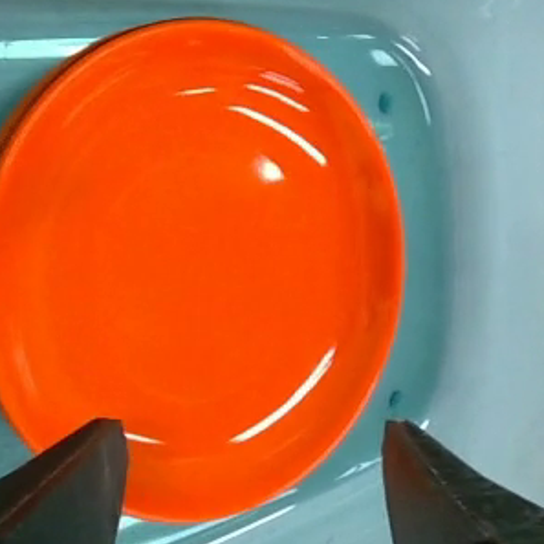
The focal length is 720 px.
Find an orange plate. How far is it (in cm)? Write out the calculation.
Pixel: (185, 253)
Endpoints: (184, 21), (184, 519)
Apparent size = 519 − 21 = 498 px
True size ≈ 14.7 cm
Depth = focal length × true size ÷ apparent size = 720 × 14.7 ÷ 498 = 21.3 cm
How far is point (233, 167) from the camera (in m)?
0.228
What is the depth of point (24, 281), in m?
0.191
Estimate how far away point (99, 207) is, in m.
0.203
